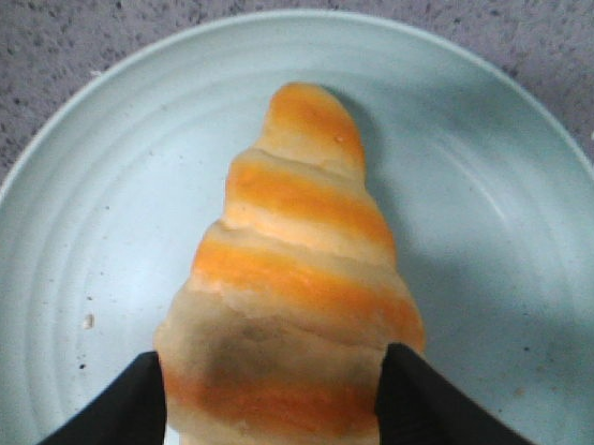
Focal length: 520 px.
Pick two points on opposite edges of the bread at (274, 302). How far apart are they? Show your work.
True span ≈ 6.6 cm
Edge pixels: (189, 277), (423, 348)
Span in pixels = √((423 - 189)² + (348 - 277)²) = 245 px
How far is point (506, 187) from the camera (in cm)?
17.5
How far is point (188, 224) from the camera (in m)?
0.18
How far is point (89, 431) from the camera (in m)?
0.08
